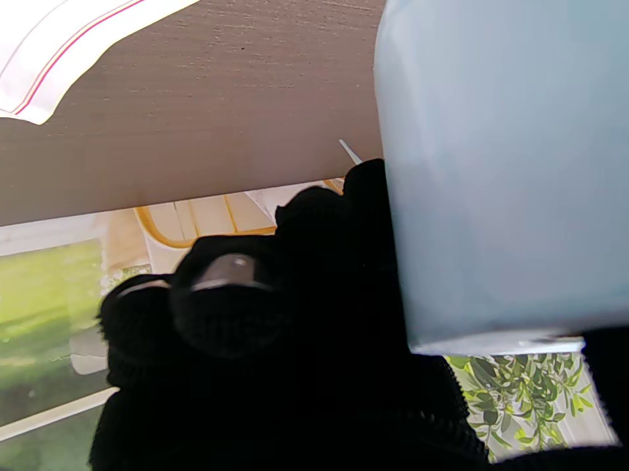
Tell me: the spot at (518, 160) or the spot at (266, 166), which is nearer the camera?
the spot at (518, 160)
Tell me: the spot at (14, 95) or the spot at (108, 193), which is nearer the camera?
the spot at (14, 95)
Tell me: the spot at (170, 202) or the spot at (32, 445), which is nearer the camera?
the spot at (32, 445)
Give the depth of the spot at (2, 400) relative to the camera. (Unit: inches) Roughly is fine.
14 in
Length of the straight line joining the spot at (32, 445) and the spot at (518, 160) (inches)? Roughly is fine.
19 in
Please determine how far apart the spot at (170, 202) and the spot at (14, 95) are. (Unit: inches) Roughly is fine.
12 in
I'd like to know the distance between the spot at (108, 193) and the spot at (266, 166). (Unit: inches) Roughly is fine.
7 in
